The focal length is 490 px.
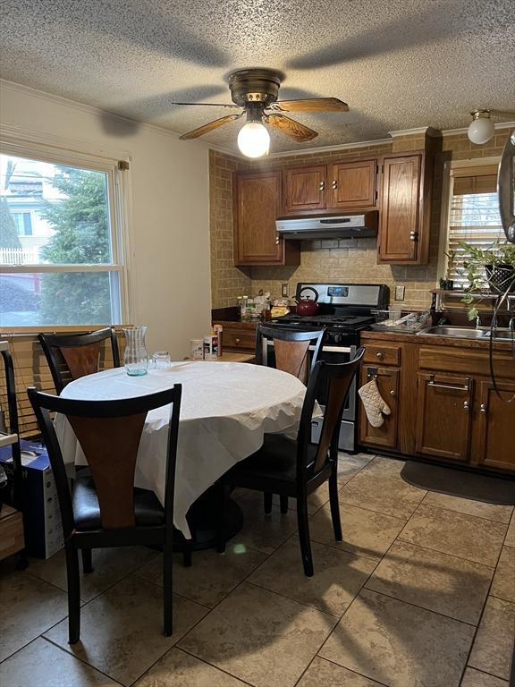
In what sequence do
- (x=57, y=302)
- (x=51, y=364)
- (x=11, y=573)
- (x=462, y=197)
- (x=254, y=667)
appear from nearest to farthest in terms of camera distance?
(x=254, y=667) < (x=11, y=573) < (x=51, y=364) < (x=57, y=302) < (x=462, y=197)

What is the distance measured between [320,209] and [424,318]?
4.04ft

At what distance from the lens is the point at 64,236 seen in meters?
3.15

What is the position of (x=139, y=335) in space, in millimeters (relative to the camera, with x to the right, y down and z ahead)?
(-631, -40, 2627)

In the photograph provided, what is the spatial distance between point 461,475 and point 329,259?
81.8 inches

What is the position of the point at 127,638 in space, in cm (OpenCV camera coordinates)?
(-47, 107, 180)

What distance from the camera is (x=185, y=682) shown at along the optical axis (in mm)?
1611

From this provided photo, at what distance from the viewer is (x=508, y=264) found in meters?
2.80

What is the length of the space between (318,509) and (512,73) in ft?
8.27

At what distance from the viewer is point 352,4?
1.88 metres

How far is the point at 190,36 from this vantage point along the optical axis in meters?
2.15

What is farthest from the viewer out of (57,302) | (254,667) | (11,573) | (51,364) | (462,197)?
(462,197)

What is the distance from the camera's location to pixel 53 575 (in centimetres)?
216

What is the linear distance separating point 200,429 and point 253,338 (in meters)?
2.24

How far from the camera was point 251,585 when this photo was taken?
2111mm

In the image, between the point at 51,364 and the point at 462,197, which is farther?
the point at 462,197

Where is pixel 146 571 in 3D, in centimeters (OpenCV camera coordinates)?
(-50, 101, 220)

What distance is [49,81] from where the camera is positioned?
8.87 feet

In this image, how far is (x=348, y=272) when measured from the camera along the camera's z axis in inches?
169

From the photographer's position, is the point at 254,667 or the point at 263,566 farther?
the point at 263,566

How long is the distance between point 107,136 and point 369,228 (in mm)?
2004

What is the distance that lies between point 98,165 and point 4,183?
2.13ft

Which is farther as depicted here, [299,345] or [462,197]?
[462,197]
